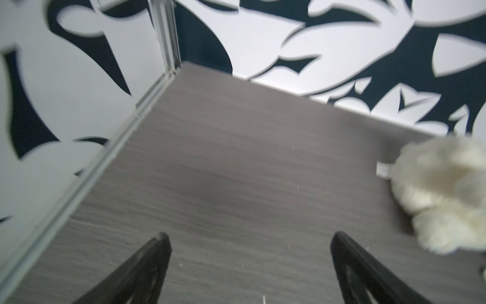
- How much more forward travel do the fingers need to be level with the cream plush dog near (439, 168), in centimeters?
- about 13.3 centimetres
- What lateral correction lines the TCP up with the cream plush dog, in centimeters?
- right 26.5 centimetres
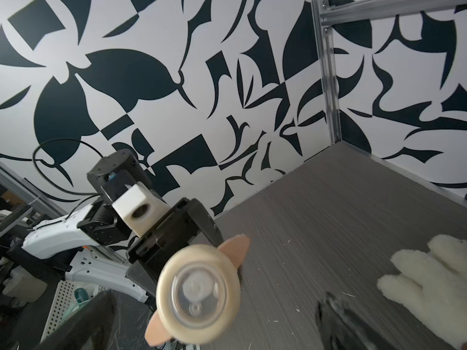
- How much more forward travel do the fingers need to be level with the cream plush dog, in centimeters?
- about 15.6 centimetres
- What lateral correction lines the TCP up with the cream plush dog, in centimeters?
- right 34.9 centimetres
